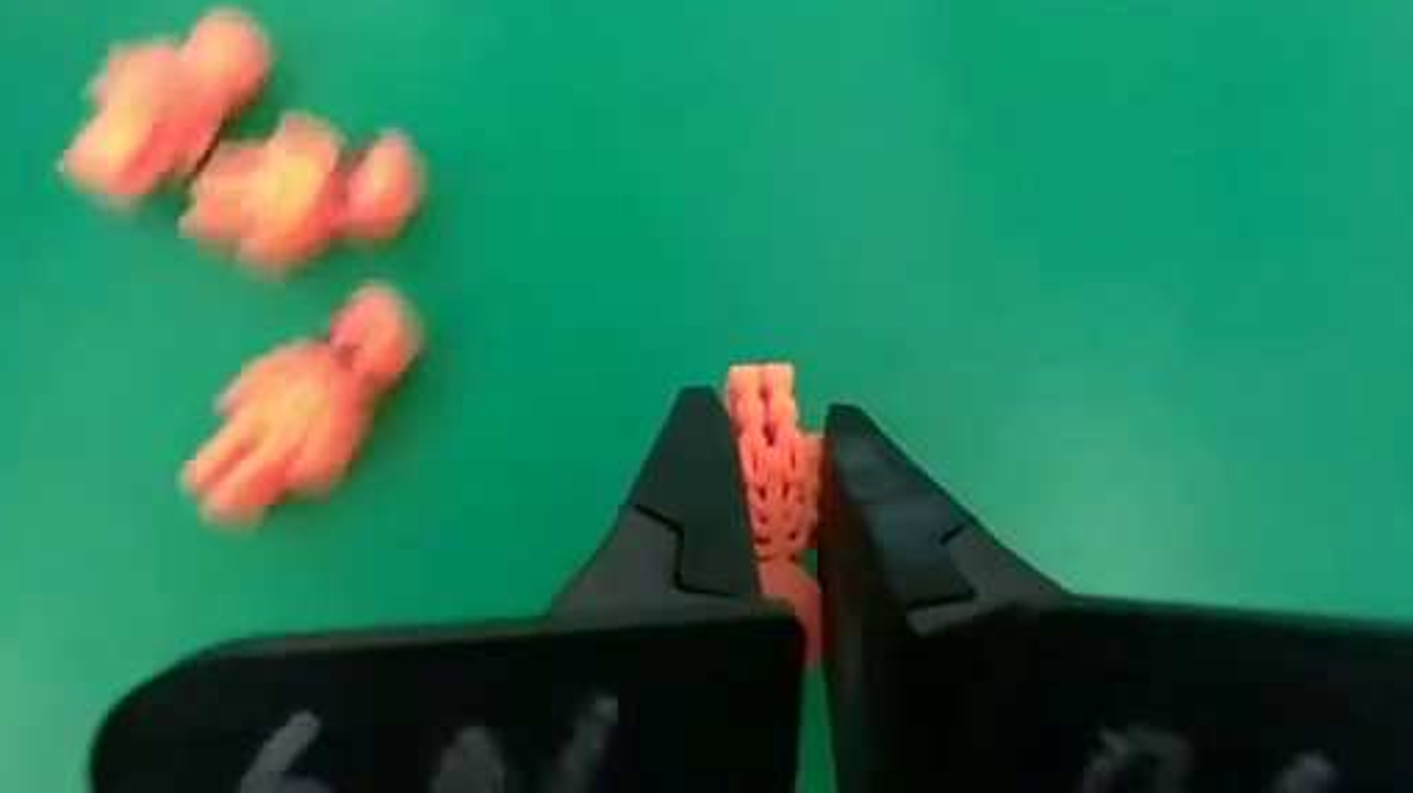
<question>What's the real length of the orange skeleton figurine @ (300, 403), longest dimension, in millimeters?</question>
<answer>42 mm</answer>
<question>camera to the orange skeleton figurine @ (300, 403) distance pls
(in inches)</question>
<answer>5.1 in</answer>
